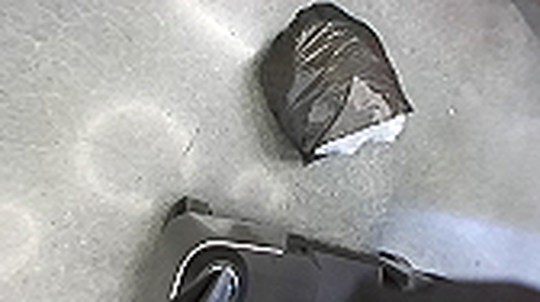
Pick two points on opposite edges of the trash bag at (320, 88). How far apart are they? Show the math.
Real span ≈ 26.4 cm
Opposite edges: (273, 112), (383, 57)
Span in pixels = √((383 − 273)² + (112 − 57)²) = 123 px
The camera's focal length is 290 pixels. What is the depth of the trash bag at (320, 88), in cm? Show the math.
Distance from the camera = focal length × real span ÷ span in pixels = 290 × 26.4 ÷ 123 = 62.2 cm
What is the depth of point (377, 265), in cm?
61.9
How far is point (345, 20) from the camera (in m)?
0.62
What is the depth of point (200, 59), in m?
0.69
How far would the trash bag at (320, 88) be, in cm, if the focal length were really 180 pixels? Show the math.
Distance from the camera = focal length × real span ÷ span in pixels = 180 × 26.4 ÷ 123 = 38.6 cm
